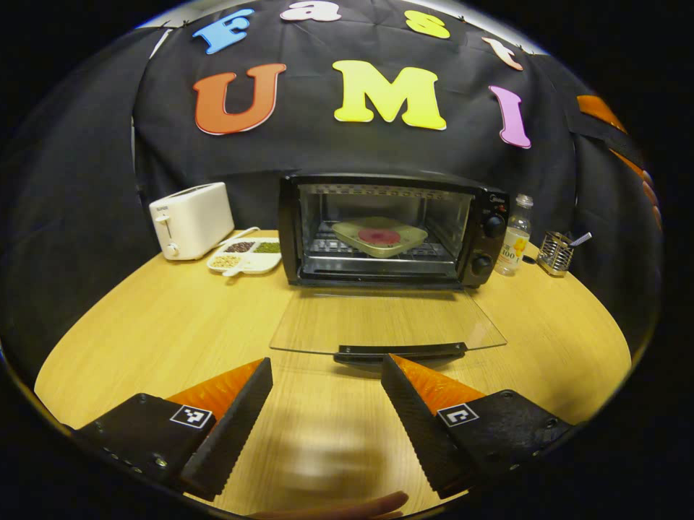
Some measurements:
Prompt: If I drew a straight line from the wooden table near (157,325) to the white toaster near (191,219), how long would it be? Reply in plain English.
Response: Straight-line distance, the wooden table near (157,325) to the white toaster near (191,219): 25.6 centimetres.

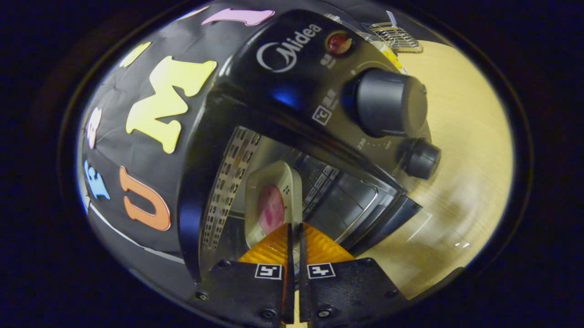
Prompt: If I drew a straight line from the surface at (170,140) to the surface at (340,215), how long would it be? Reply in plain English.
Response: Straight-line distance, the surface at (170,140) to the surface at (340,215): 50.2 centimetres.

